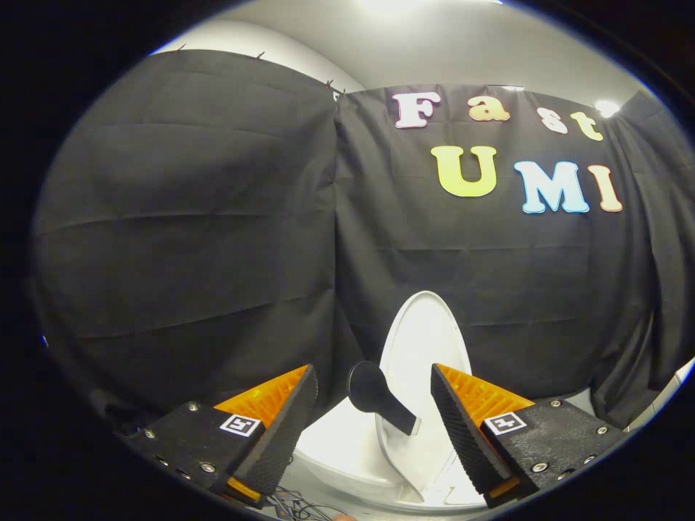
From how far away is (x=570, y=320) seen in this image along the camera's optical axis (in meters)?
0.723

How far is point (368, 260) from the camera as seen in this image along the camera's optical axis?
1094 mm

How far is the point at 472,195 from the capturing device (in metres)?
0.965

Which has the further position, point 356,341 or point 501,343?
point 356,341

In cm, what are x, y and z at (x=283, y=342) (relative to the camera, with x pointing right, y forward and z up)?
(-25.4, 84.1, -35.5)

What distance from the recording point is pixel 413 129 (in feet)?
3.514

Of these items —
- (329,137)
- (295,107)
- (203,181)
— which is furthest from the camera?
(329,137)

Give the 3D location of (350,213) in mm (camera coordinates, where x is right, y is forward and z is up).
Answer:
(9, 1126, 258)

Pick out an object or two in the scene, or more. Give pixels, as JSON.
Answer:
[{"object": "white toilet", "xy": [343, 449]}, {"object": "black handle", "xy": [378, 398]}]

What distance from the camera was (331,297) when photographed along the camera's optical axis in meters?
1.051

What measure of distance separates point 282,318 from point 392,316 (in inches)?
19.73

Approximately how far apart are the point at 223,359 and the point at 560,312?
1418 millimetres

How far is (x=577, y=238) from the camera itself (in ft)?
2.393

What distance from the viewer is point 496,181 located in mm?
920

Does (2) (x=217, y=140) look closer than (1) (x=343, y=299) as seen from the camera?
Yes

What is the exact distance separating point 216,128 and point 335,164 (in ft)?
2.220

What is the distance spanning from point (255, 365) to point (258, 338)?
119 mm

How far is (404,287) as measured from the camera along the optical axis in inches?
41.34
